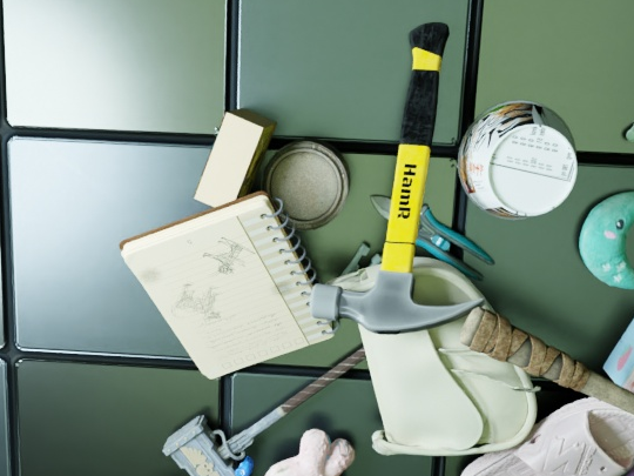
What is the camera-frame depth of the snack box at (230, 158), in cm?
109.8
